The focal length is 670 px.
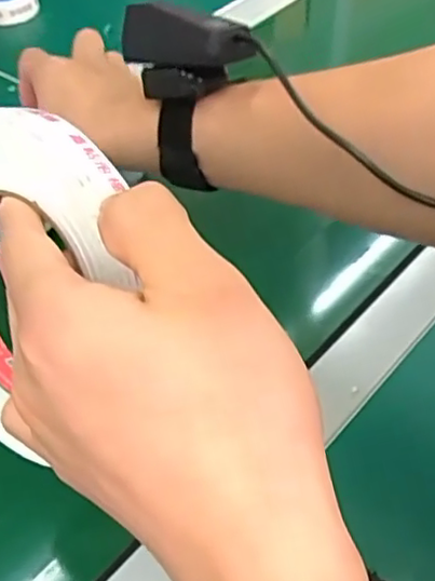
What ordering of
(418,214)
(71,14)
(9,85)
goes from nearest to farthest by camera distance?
(418,214) < (9,85) < (71,14)

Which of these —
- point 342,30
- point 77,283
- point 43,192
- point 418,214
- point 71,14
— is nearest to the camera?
point 77,283

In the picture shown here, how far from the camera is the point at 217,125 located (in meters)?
0.369

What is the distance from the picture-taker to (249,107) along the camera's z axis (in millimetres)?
359

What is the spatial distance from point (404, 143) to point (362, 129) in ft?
0.067

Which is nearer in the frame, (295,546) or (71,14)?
(295,546)

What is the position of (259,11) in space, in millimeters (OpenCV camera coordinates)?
(46, -288, 775)

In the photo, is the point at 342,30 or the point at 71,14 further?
the point at 342,30

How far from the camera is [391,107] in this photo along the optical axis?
0.316 meters

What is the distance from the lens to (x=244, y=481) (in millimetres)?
160

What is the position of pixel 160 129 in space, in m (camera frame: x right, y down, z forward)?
(-0.031, -0.084, 0.386)

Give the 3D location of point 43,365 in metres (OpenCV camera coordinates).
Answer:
(-0.045, 0.020, 0.174)

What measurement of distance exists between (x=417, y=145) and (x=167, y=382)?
0.193m

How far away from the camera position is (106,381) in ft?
0.547

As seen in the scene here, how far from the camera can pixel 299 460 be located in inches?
6.48

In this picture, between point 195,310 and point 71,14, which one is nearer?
point 195,310

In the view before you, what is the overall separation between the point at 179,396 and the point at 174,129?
0.246m

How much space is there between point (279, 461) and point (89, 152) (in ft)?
0.401

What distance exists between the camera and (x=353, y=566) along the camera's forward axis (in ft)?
0.519

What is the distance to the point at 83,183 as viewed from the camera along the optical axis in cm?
22.0

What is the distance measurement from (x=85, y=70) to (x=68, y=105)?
0.048m

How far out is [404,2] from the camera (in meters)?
1.603

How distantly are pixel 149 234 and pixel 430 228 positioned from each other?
18.5cm
